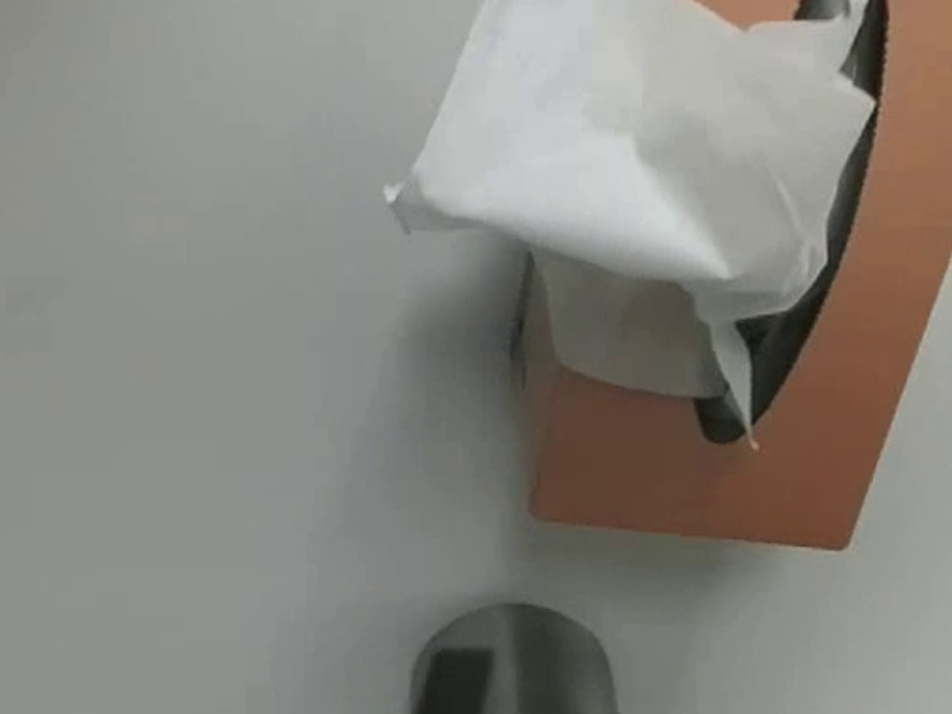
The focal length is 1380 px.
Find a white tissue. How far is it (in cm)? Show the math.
Position in the image: (628, 134)
Opposite edges: (442, 103), (826, 233)
Apparent size = sqrt((826 - 442)^2 + (233 - 103)^2) = 405 px
True size ≈ 10.1 cm
Distance = focal length * true size / apparent size = 1380 * 10.1 / 405 = 34.4 cm
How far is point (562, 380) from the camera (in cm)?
44.4
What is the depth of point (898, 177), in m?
0.41
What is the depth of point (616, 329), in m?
0.43
